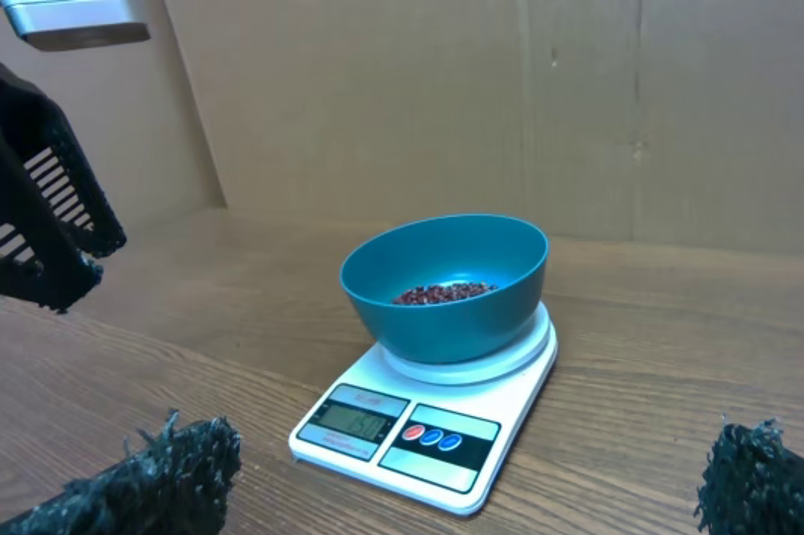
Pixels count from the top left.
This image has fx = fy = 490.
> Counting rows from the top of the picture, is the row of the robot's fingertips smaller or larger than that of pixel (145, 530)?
smaller
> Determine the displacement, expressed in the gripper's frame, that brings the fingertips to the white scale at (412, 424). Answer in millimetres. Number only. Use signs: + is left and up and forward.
[46, -170, 195]
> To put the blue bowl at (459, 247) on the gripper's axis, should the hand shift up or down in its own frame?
down
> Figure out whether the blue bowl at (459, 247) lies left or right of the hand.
left
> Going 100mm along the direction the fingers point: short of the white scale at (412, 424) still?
yes
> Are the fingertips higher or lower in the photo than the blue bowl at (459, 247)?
lower
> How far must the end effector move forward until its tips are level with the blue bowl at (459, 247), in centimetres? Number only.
36.5
